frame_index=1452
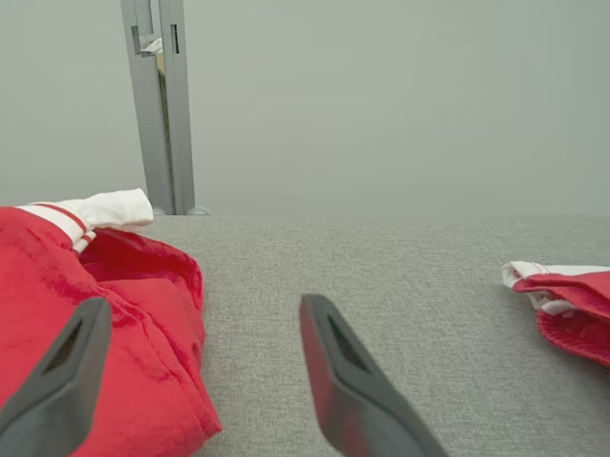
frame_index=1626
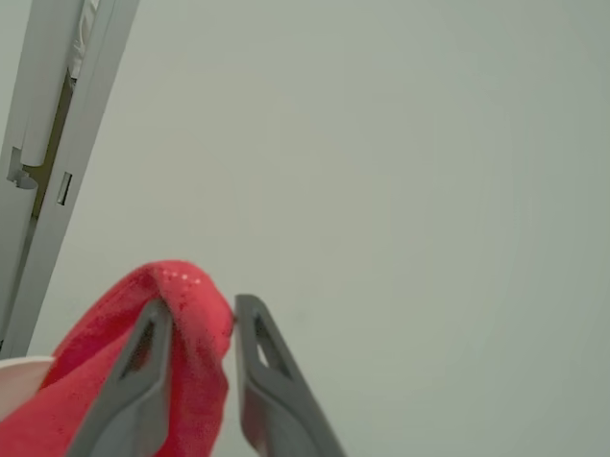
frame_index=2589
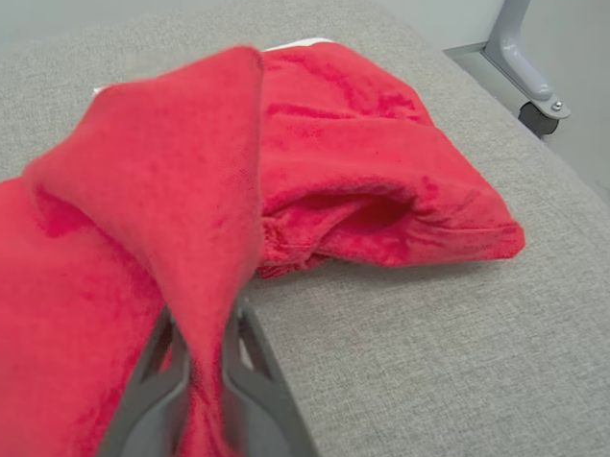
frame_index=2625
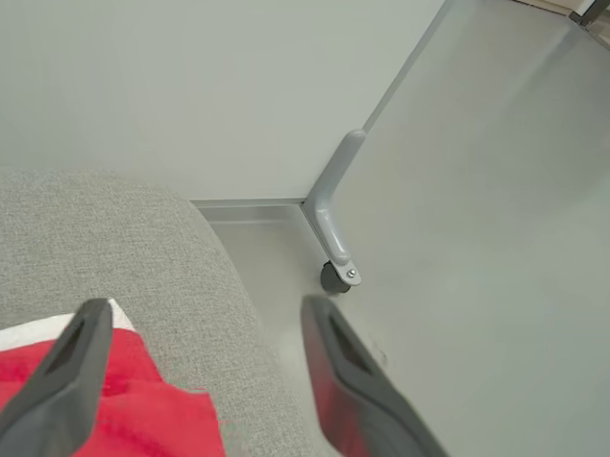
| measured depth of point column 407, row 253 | 1113 mm |
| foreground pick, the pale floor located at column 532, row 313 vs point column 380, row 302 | point column 380, row 302 |
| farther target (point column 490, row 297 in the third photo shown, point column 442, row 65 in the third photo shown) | point column 442, row 65 in the third photo shown |
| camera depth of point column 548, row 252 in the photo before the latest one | 257 mm |
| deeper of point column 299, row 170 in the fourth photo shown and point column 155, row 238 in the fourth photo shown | point column 299, row 170 in the fourth photo shown |
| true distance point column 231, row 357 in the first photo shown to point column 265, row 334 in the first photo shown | 28 mm |
